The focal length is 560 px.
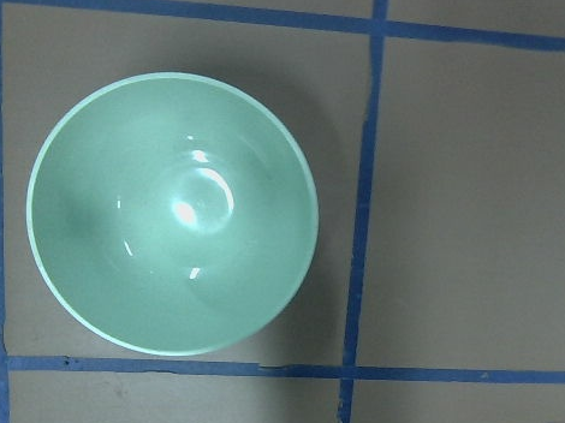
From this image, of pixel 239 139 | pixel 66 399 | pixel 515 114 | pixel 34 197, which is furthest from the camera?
pixel 66 399

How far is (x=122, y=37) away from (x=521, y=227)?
0.32 m

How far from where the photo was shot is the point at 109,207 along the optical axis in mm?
404

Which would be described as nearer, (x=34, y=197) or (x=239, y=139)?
(x=34, y=197)

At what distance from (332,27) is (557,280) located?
0.840ft

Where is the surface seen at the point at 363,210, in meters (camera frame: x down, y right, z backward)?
(0.000, 0.061, -0.416)

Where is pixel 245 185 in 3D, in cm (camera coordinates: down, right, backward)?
(-1.8, -2.5, -39.5)

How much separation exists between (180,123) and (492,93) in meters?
0.23

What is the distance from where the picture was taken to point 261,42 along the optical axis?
1.343 ft

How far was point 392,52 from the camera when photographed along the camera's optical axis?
407 mm

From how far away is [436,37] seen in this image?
1.329 ft

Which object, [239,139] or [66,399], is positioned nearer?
[239,139]

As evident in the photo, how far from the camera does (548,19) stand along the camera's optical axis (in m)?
0.40

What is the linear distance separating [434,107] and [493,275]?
136 millimetres

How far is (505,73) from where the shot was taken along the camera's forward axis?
40.5cm

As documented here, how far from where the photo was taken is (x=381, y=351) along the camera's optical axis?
0.42m

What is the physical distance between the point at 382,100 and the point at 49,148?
0.23 metres

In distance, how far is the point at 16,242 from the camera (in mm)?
426

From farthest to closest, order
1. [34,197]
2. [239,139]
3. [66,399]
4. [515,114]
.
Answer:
1. [66,399]
2. [515,114]
3. [239,139]
4. [34,197]

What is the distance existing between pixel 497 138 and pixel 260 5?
198 millimetres

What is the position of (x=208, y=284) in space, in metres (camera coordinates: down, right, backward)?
(0.051, -0.051, -0.391)

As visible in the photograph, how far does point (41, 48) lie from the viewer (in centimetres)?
41.5

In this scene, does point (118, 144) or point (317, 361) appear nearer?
point (118, 144)
